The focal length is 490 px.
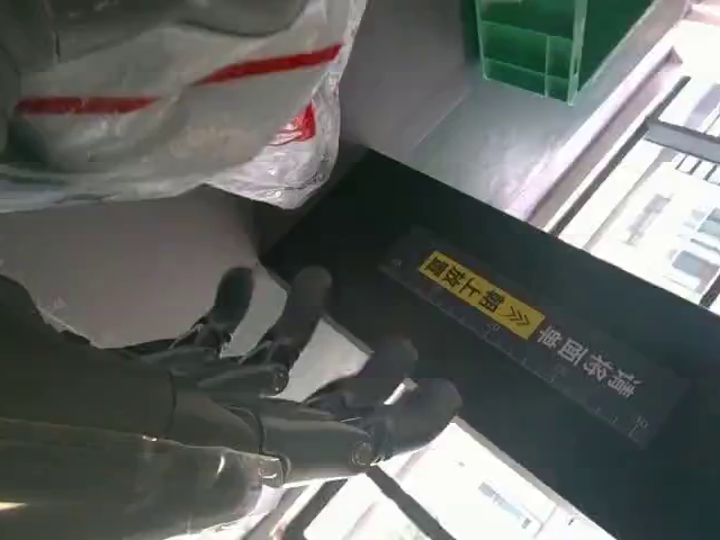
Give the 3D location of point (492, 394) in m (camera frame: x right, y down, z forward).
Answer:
(0.082, 0.077, 0.307)

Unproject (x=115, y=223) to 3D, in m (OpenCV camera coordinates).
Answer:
(-0.159, -0.030, 0.306)

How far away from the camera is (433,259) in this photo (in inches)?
14.33

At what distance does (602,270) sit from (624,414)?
0.305 feet

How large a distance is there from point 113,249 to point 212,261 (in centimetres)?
8.6

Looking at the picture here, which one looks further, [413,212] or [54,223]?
[413,212]

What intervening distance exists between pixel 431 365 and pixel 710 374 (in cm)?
15.5

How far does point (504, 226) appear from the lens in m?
0.36

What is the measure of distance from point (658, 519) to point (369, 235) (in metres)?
0.25

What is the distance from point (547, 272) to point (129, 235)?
0.28m

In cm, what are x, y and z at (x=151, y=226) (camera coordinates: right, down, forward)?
(-14.5, -3.0, 32.8)

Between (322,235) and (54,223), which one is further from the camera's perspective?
(322,235)

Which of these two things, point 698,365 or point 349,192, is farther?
point 349,192

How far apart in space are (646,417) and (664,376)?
27mm

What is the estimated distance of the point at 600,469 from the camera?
273 mm

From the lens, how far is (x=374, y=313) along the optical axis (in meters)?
0.36

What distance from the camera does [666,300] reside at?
0.30 m

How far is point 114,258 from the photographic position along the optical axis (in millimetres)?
317

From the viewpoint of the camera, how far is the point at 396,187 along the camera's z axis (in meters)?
0.41

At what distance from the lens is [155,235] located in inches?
13.19

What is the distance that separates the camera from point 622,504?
10.36 inches
